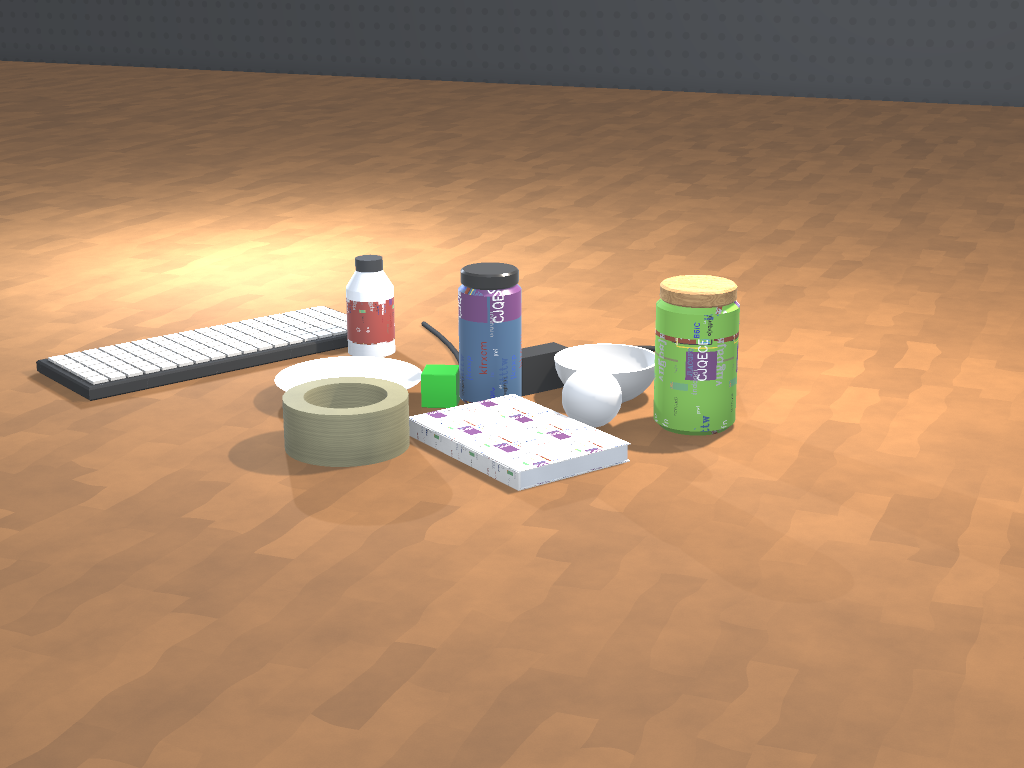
**Tell me which of the keyboard at column 197, row 353 and pixel column 390, row 429 sits nearer to the lens.**
pixel column 390, row 429

**So how far away from us is the bowl at column 611, row 363 in this picture?**
approximately 158 centimetres

**Range to the jar at column 696, row 354?**
approximately 141 centimetres

**Looking at this photo, what's the depth of pixel column 395, row 558?**
approximately 117 centimetres

